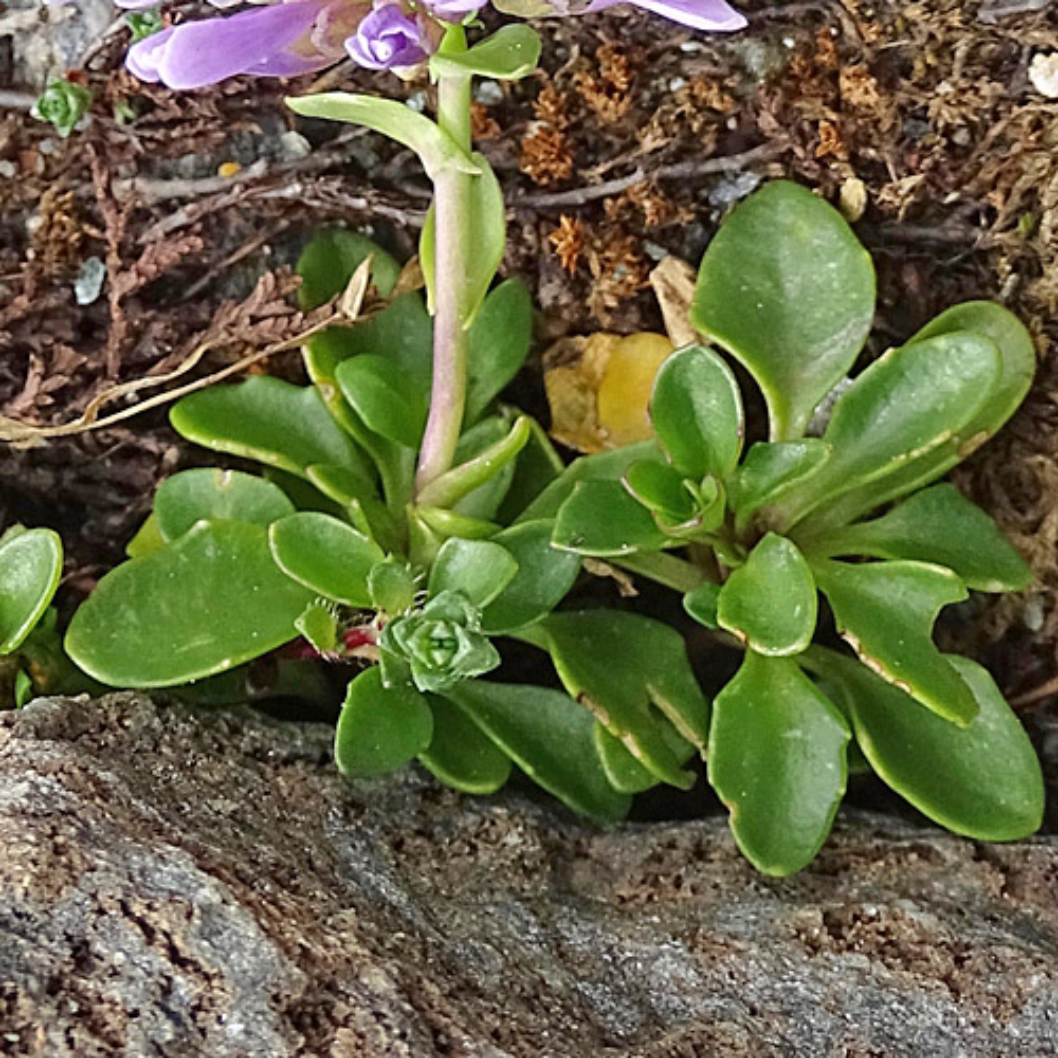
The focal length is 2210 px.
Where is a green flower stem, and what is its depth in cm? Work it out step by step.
Location: (449, 284)
Edge pixels: (420, 491), (458, 26)
Apparent size = sqrt((458 - 420)^2 + (491 - 26)^2) = 467 px
True size ≈ 2.6 cm
Distance = focal length * true size / apparent size = 2210 * 2.6 / 467 = 12.3 cm
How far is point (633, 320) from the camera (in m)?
0.138
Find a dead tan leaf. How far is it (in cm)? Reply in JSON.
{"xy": [602, 388], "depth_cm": 13.8}
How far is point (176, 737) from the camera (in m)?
0.120
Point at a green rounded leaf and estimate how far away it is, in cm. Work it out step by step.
Location: (788, 299)
Edge pixels: (775, 183), (803, 432)
Apparent size = sqrt((803 - 775)^2 + (432 - 183)^2) = 251 px
True size ≈ 1.5 cm
Distance = focal length * true size / apparent size = 2210 * 1.5 / 251 = 13.2 cm
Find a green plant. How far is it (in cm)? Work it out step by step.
Location: (815, 538)
Edge pixels: (777, 183), (822, 843)
Apparent size = sqrt((822 - 777)^2 + (843 - 183)^2) = 662 px
True size ≈ 3.8 cm
Distance = focal length * true size / apparent size = 2210 * 3.8 / 662 = 12.7 cm
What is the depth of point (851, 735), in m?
0.124
